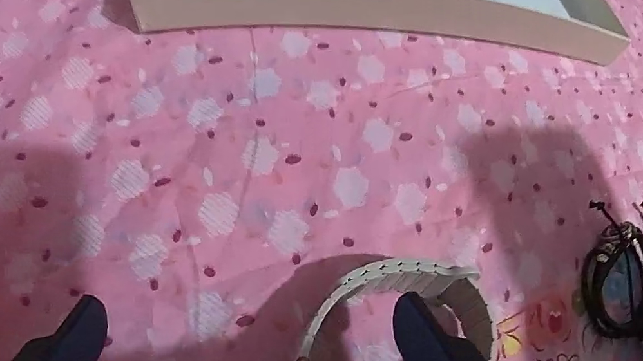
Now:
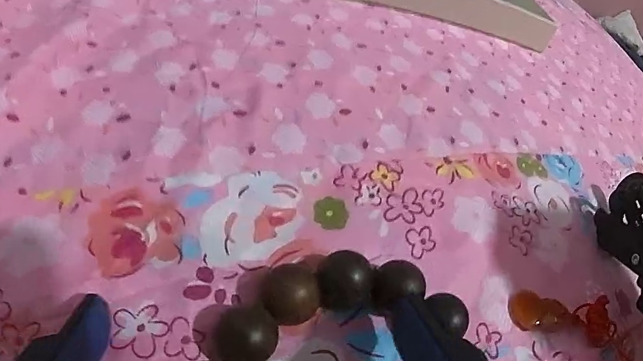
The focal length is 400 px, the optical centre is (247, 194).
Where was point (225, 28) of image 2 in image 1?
[214, 138]
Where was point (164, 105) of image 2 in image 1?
[150, 317]
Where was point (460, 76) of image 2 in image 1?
[525, 163]
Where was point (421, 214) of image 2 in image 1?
out of view
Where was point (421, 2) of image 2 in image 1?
[478, 27]
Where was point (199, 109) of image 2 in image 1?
[194, 322]
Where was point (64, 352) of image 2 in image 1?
on the gripper
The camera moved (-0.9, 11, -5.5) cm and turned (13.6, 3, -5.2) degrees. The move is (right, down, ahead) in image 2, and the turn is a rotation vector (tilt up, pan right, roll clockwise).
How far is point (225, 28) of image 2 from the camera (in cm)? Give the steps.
Match in image 1: (214, 138)
Lens distortion: too large to triangulate
Depth by eye ≈ 21.5 cm
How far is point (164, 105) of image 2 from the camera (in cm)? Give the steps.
Match in image 1: (150, 317)
Lens distortion: too large to triangulate
Depth by eye ≈ 17.3 cm
